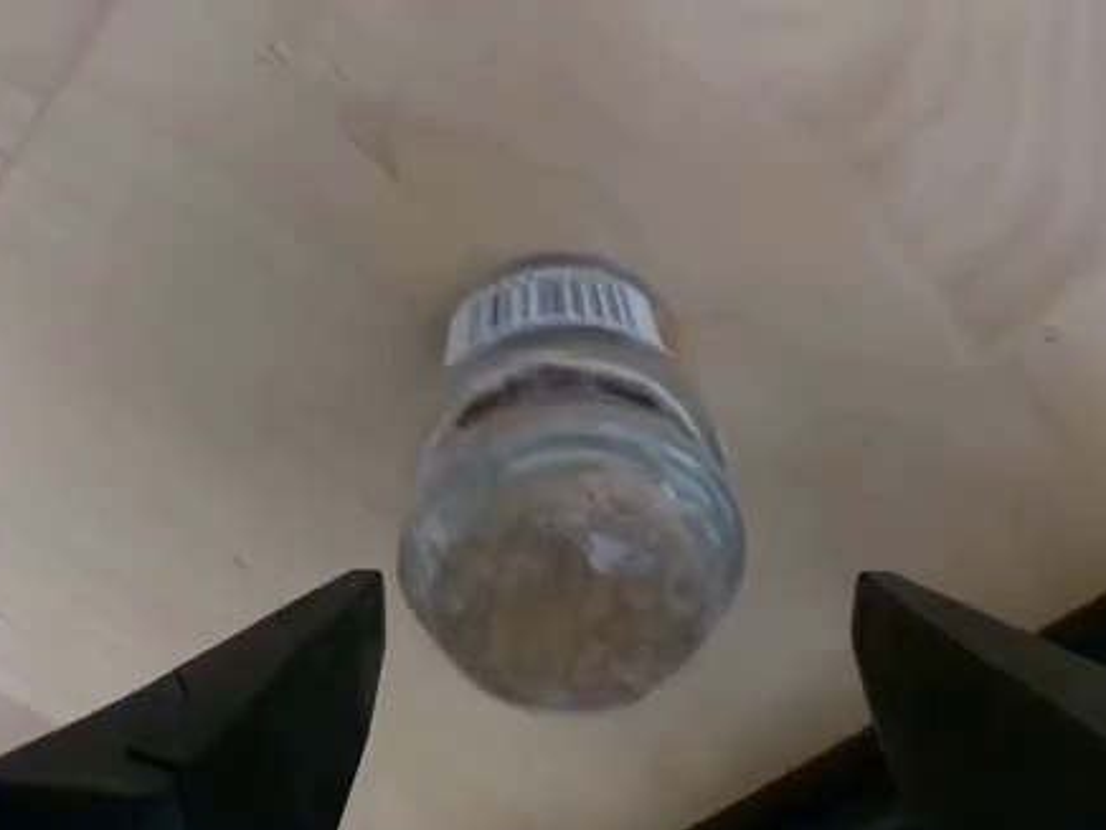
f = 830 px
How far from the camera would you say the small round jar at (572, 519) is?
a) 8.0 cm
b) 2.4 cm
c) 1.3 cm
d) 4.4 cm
a)
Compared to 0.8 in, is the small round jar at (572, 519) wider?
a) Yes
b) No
a)
